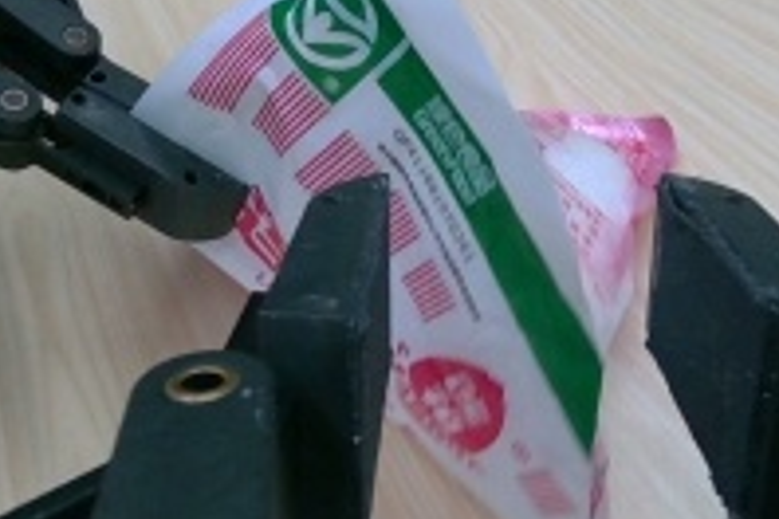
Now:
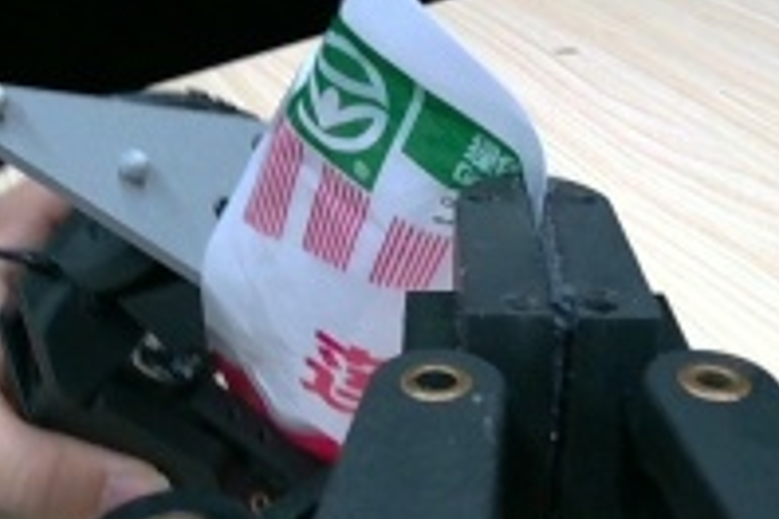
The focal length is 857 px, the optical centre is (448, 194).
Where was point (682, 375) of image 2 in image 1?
on the gripper
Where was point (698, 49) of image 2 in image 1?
out of view
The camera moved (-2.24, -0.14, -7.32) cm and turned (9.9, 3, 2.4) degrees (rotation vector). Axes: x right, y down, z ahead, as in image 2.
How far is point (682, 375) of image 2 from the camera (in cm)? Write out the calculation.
Same point in image 1: it moves with the camera, so can't triangulate
Estimated depth: about 7.4 cm
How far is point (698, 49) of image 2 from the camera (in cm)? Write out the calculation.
Same point in image 1: out of view, so can't triangulate
Estimated depth: about 53.6 cm
